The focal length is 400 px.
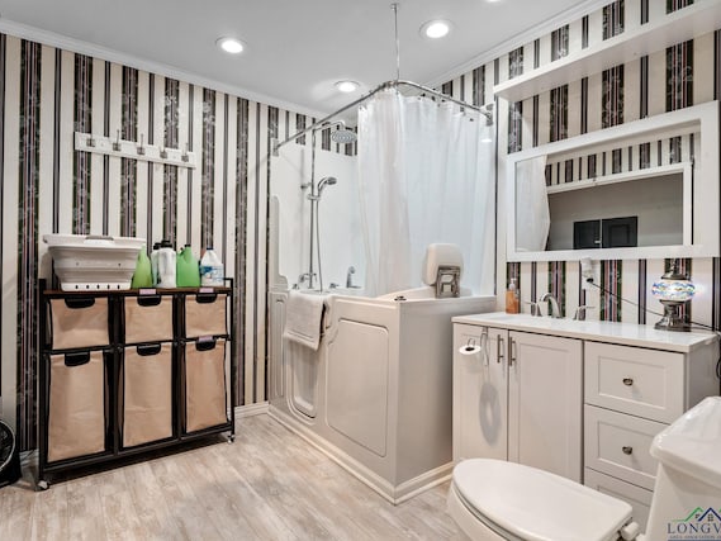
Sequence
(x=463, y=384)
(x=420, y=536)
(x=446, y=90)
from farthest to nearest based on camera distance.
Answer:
(x=446, y=90) → (x=463, y=384) → (x=420, y=536)

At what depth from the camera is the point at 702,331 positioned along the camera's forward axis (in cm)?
172

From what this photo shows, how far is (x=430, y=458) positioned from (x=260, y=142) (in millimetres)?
2522

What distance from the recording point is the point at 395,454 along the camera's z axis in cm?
196

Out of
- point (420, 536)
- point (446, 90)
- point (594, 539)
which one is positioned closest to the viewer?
point (594, 539)

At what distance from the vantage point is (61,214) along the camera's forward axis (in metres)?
2.36

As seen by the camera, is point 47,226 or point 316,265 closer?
point 47,226

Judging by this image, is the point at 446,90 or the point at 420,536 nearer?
the point at 420,536

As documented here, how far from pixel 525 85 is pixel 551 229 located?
0.79 m

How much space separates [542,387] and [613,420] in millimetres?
275

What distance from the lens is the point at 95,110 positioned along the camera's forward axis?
8.08 ft

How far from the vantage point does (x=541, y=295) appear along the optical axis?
89.7 inches

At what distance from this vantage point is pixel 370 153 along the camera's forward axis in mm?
2266

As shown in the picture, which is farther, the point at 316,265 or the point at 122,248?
the point at 316,265

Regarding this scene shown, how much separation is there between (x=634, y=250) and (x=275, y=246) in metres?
2.32

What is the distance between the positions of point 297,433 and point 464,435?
1.22 metres

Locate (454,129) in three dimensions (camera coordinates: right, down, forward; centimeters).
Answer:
(55, -83, 239)

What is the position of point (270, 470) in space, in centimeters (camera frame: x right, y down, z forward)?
(-50, 112, 224)

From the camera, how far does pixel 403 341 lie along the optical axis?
1.98 metres

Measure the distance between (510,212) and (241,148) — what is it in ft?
6.55

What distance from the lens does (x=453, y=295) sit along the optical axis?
2261 mm

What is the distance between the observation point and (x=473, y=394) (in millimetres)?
1987

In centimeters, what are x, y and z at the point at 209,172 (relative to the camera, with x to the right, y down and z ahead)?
(-110, -71, 291)
